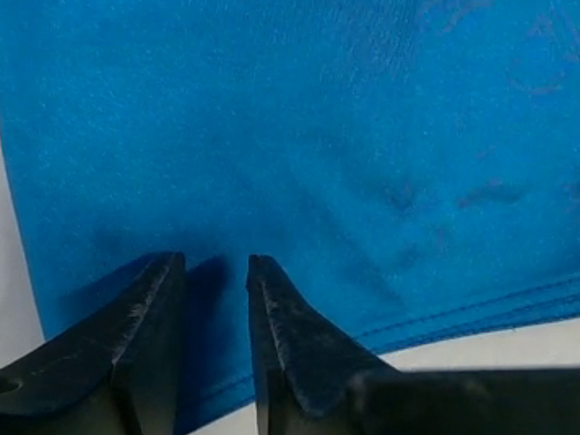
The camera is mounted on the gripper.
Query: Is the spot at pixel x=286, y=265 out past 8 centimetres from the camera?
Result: Yes.
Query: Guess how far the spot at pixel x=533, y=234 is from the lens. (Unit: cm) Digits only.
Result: 21
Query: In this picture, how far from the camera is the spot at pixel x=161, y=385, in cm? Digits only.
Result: 13
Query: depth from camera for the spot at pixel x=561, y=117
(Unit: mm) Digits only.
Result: 209
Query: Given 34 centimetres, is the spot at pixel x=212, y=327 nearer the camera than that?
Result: Yes.
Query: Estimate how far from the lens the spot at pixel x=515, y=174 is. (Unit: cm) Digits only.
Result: 21
